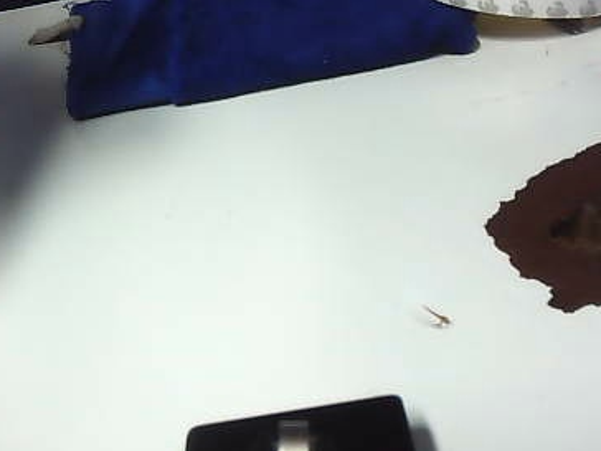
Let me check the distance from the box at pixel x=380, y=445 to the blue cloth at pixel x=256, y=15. Approximately 29.8 cm.
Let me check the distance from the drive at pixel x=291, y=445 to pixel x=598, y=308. Approximately 14.3 cm.
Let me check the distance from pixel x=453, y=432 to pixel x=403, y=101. Approximately 18.6 cm.
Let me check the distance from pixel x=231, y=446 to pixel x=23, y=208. Approximately 18.8 cm.
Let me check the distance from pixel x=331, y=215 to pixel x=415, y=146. Approximately 5.5 cm.
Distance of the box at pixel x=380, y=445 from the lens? Approximately 16.1 cm.
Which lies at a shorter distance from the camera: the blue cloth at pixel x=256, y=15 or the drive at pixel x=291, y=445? The drive.
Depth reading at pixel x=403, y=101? Approximately 33.8 cm.
